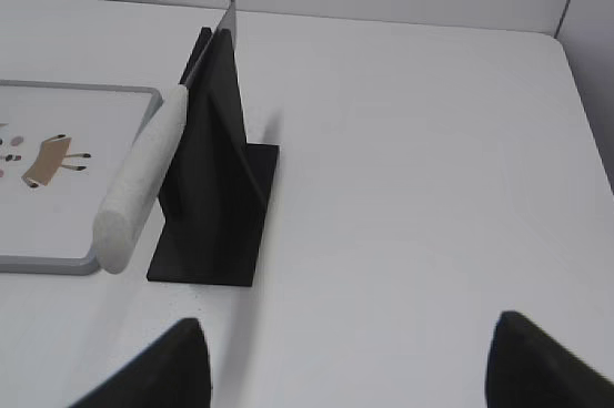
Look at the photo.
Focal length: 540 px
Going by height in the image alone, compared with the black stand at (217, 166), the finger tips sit lower.
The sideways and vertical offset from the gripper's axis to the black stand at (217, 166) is 9.3 centimetres to the left and 3.9 centimetres down.
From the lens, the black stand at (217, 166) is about 39.7 centimetres away.
